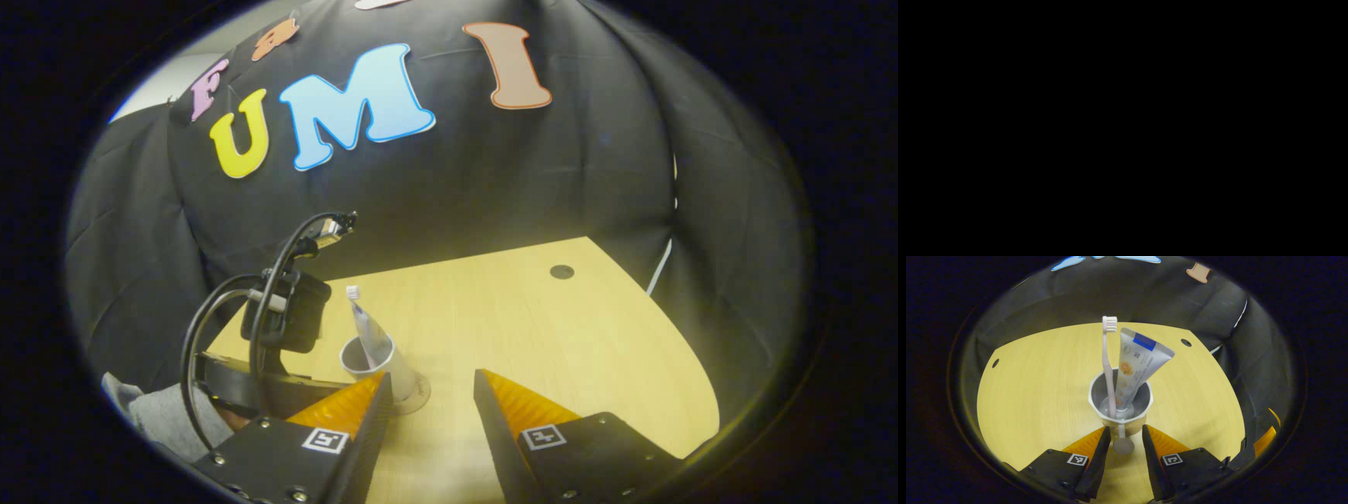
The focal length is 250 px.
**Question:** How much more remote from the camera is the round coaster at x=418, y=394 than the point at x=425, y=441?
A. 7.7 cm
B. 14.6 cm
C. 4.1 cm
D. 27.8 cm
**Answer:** A.

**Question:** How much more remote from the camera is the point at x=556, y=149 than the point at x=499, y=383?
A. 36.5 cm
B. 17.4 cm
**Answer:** A.

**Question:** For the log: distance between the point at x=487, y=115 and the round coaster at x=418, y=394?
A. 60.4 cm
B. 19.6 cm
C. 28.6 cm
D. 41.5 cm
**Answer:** A.

